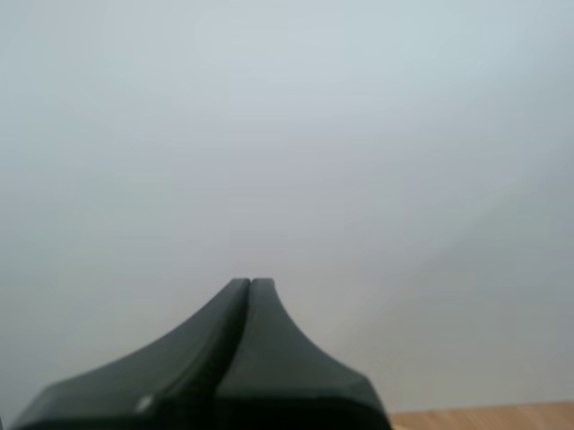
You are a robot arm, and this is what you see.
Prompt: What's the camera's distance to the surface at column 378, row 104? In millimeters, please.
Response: The camera is 485 millimeters from the surface at column 378, row 104.

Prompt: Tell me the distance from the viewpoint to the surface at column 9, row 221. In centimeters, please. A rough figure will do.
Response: About 50 centimeters.

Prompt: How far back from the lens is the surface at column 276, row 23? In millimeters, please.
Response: Looks like 470 millimeters.

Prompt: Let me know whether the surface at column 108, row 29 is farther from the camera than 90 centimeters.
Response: Nope

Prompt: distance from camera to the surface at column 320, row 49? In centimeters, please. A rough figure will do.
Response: It's about 48 centimeters away.

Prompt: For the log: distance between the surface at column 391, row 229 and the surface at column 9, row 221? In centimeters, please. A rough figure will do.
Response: Best guess: 55 centimeters.

